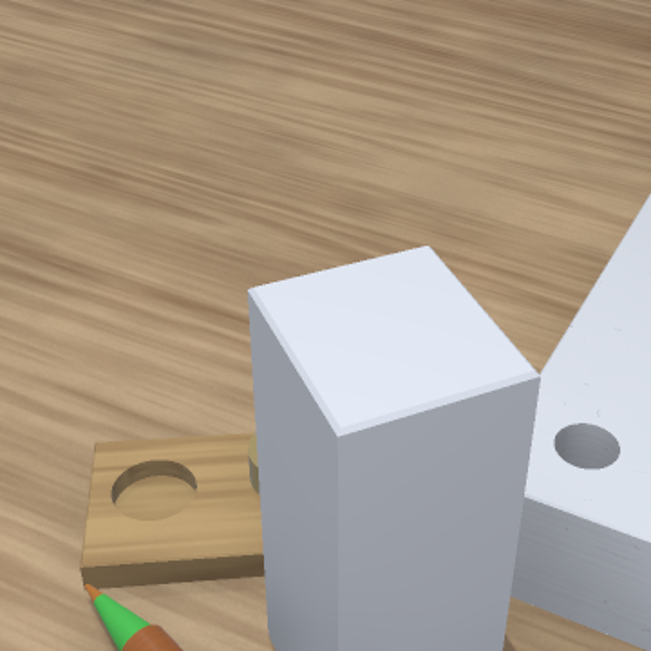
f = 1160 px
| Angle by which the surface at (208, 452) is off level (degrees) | 0° |
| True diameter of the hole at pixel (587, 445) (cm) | 1.5 centimeters |
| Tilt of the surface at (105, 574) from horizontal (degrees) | 89° |
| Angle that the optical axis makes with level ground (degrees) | 38° |
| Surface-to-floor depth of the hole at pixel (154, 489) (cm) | 0.5 centimeters |
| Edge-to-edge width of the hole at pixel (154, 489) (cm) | 2.0 centimeters |
